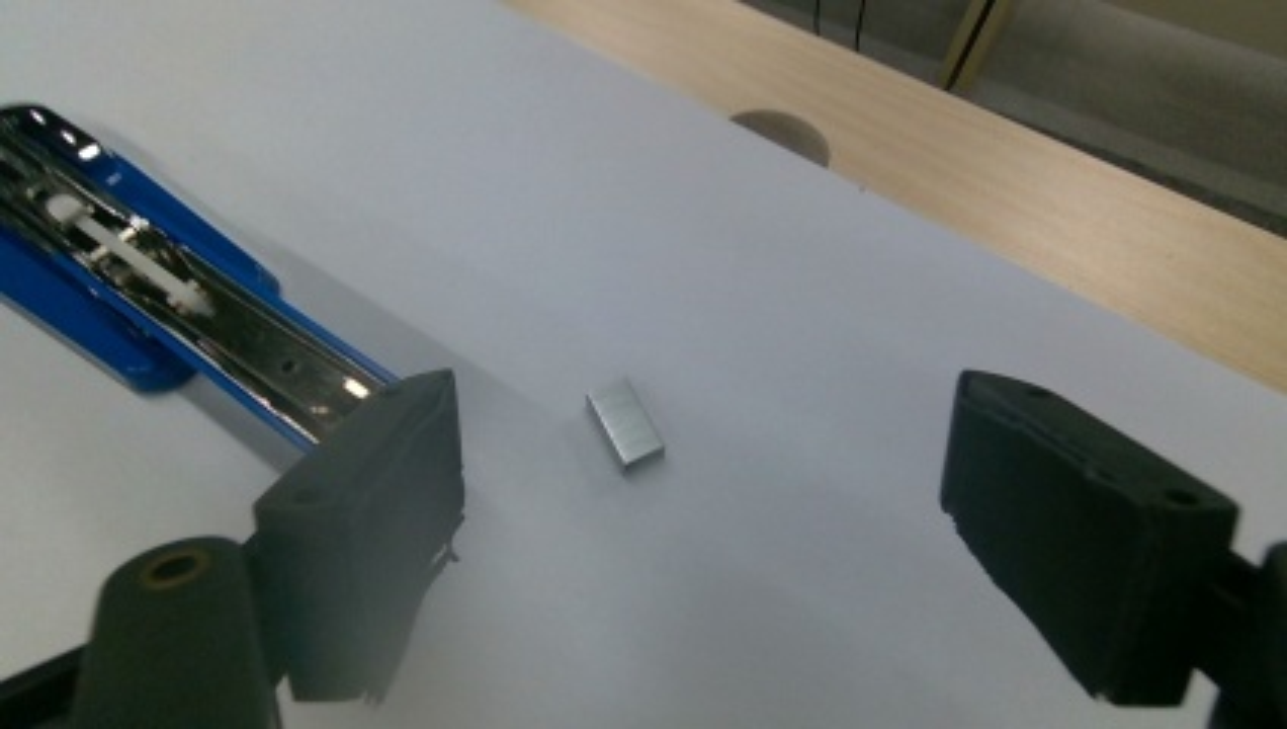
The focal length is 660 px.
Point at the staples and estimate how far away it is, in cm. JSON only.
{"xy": [626, 423], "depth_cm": 18.0}
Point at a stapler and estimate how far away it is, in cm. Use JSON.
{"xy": [138, 305], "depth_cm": 16.6}
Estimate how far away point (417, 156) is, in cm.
24.0
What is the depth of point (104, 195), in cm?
18.9
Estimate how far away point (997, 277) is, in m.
0.22
